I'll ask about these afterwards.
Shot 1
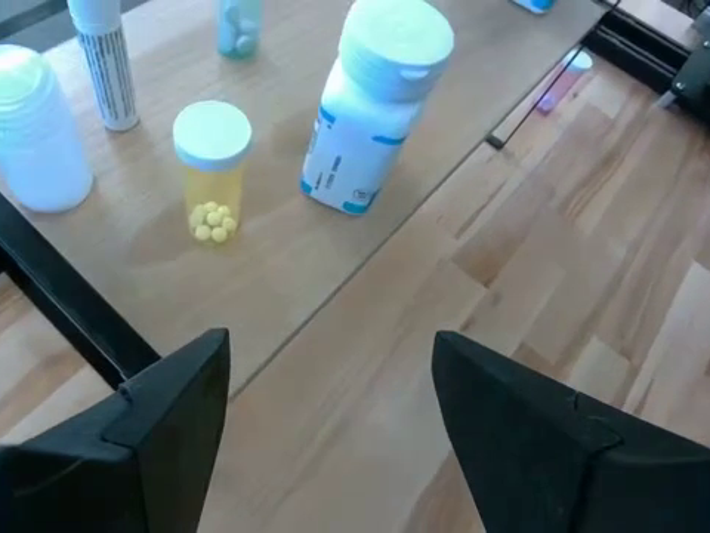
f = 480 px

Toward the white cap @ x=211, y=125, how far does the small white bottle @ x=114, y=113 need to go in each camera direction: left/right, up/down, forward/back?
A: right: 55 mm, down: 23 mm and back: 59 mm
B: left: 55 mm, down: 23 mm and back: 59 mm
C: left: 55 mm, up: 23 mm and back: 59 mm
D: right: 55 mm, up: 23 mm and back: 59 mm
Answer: A
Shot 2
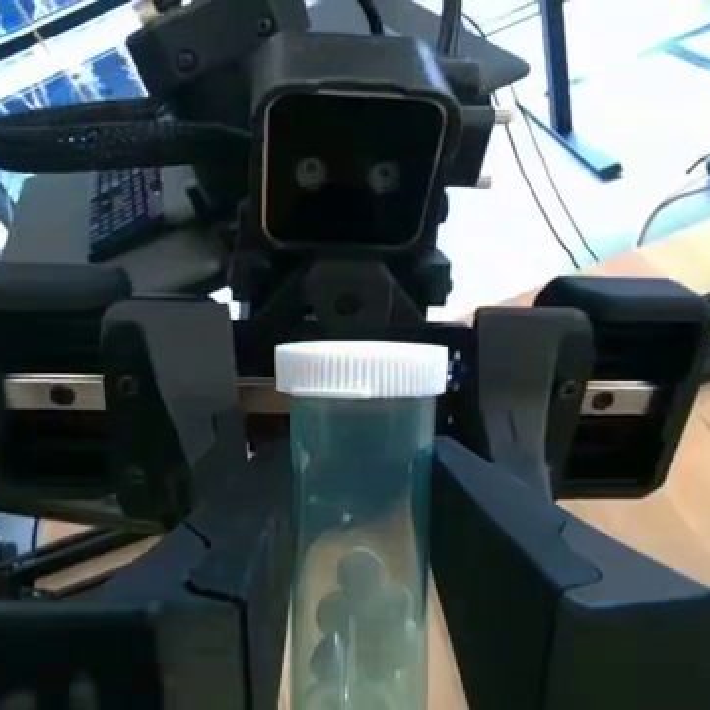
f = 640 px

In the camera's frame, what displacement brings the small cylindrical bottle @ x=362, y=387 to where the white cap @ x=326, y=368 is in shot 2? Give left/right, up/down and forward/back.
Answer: Left: 5 mm, up: 3 mm and forward: 1 mm.
